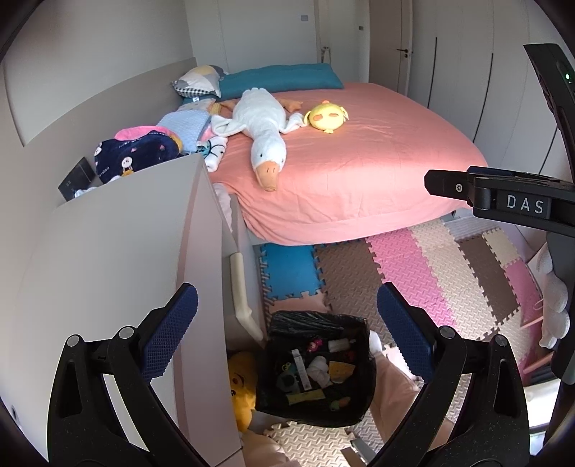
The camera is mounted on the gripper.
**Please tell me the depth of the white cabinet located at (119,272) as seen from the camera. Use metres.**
~0.214 metres.

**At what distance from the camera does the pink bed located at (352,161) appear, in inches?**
~33.3 inches.

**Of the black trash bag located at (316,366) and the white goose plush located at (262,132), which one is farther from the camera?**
The white goose plush.

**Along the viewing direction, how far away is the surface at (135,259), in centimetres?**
~22.6 centimetres.

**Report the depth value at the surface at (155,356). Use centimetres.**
~6.1 centimetres.

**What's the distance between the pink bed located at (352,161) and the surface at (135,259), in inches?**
~32.5 inches.

